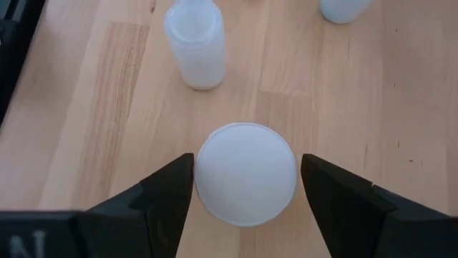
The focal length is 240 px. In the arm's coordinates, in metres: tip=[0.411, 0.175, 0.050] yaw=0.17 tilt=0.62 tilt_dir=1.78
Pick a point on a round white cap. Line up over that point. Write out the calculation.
Round white cap: at (245, 168)
Spot straight below the gripper: (250, 170)
Gap right in the picture ≈ -0.002 m
Gap up in the picture ≈ -0.001 m
Picture right, in the arm's axes = (cos(yaw), sin(yaw)) = (cos(0.17), sin(0.17)) = (0.986, 0.169)
Picture up, in the arm's axes = (-sin(yaw), cos(yaw)) = (-0.169, 0.986)
Move = gap right * picture right + gap up * picture up = -0.002 * (0.986, 0.169) + (-0.001) * (-0.169, 0.986) = (-0.002, -0.001) m
New position = tip + move = (0.411, 0.175) + (-0.002, -0.001) = (0.409, 0.174) m
Distance to move = sqrt((-0.002)^2 + (-0.001)^2) = 0.002 m
Lined up before the move (within 0.02 m)? 0.002 < 0.02, so yes
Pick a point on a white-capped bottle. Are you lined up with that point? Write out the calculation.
White-capped bottle: at (195, 25)
Spot straight below the gripper: (250, 170)
Gap right in the picture ≈ -0.027 m
Gap up in the picture ≈ 0.070 m
Picture right, in the arm's axes = (cos(yaw), sin(yaw)) = (cos(0.17), sin(0.17)) = (0.986, 0.169)
Picture up, in the arm's axes = (-sin(yaw), cos(yaw)) = (-0.169, 0.986)
Move = gap right * picture right + gap up * picture up = -0.027 * (0.986, 0.169) + 0.070 * (-0.169, 0.986) = (-0.038, 0.064) m
New position = tip + move = (0.411, 0.175) + (-0.038, 0.064) = (0.373, 0.239) m
Distance to move = sqrt((-0.038)^2 + 0.064^2) = 0.074 m
Lined up (within 0.02 m)? 0.074 >= 0.02, so no
